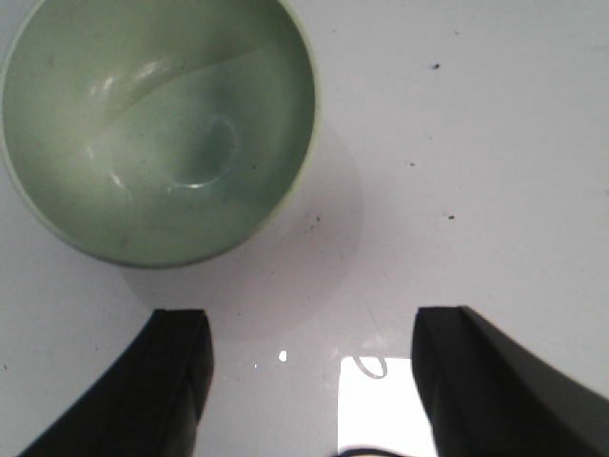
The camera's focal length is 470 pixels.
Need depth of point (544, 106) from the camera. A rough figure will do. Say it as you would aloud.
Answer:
Two hundred fifty-seven millimetres.
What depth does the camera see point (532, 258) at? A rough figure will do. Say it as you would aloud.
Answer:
Two hundred forty-nine millimetres.
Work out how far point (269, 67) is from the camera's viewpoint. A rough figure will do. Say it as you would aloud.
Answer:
Two hundred thirty-two millimetres.
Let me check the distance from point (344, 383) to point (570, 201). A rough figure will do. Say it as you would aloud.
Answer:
One hundred fifty-three millimetres.
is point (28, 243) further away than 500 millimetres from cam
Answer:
No.
